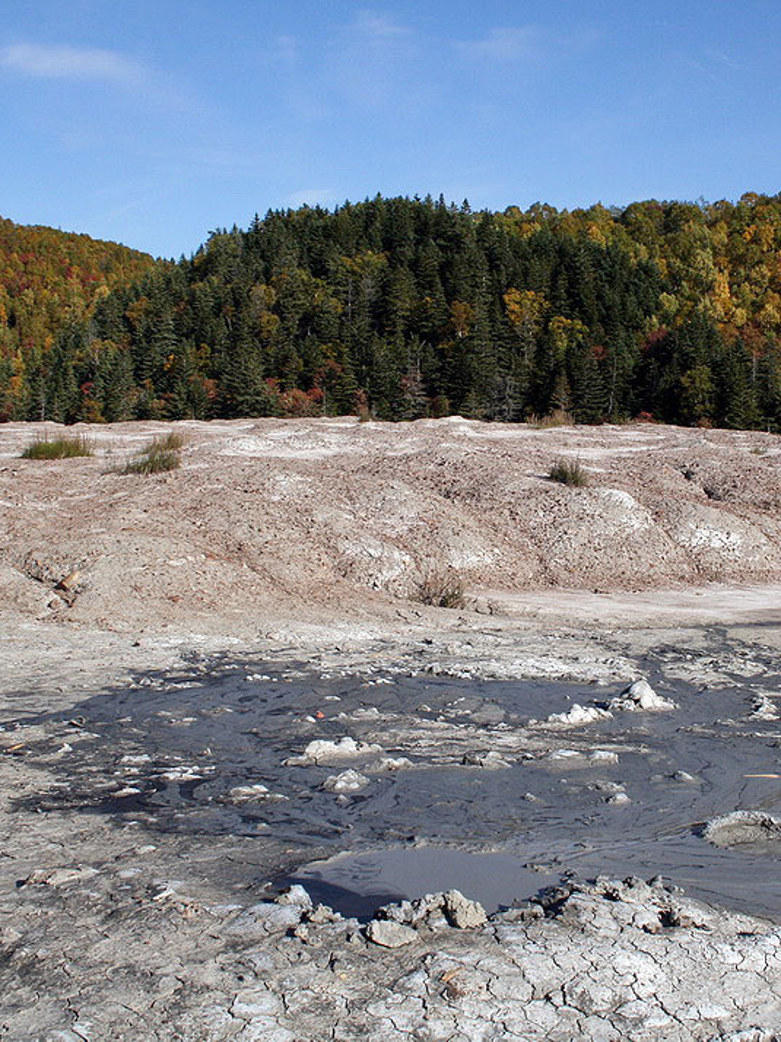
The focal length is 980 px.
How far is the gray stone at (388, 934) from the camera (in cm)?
307.2
